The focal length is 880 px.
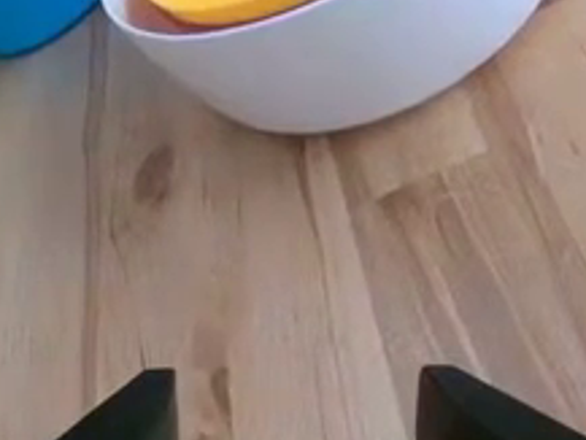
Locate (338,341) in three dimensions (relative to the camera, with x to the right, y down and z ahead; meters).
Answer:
(0.012, 0.033, 0.236)

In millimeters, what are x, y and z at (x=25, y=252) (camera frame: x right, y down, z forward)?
(-102, 12, 324)

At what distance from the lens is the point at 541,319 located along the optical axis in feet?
0.707

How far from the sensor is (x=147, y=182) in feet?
1.054

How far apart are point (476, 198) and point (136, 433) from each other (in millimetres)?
181

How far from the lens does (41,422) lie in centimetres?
26.3

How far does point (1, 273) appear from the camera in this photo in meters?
0.322

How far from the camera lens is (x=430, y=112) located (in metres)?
0.279

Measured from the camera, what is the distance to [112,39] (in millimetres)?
406

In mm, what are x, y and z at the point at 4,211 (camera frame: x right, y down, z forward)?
(-119, -3, 349)

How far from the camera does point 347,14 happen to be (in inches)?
9.33

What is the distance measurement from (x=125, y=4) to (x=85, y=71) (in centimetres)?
10.4

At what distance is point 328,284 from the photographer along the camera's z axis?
0.251 metres

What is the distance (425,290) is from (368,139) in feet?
0.219

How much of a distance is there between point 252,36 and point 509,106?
80mm

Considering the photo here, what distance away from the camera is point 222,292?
266 mm

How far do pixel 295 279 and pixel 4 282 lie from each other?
12.5 centimetres

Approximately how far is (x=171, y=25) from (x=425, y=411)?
21.8cm
